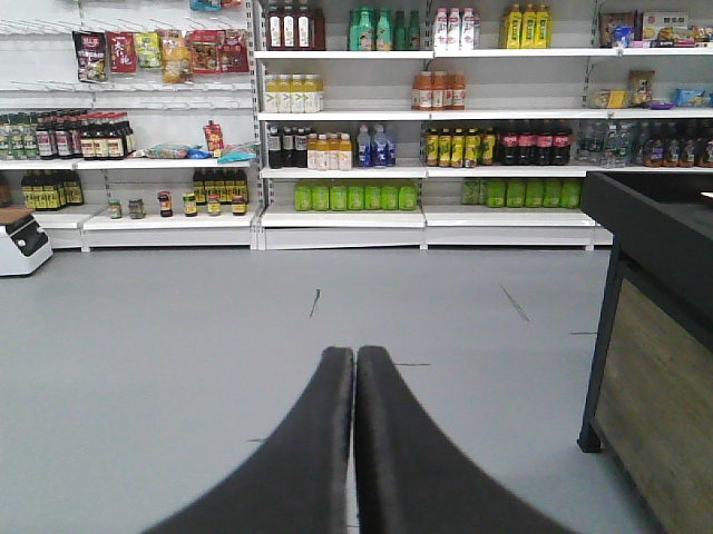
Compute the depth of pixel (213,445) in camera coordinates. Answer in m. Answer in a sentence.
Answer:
From the lens, pixel (213,445) is about 1.510 metres away.
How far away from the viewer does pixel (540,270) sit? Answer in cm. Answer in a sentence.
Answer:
In camera coordinates, pixel (540,270) has a depth of 269.2 centimetres.
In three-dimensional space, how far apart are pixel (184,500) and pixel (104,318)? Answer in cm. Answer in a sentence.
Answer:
As the crow flies, pixel (184,500) to pixel (104,318) is 113.0 centimetres.
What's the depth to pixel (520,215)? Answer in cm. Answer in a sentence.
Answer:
Relative to the camera, pixel (520,215) sits at a depth of 303.4 centimetres.
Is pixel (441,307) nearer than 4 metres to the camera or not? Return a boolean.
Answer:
True
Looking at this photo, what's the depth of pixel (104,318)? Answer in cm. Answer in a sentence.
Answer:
From where the picture was taken, pixel (104,318) is about 223.5 centimetres away.
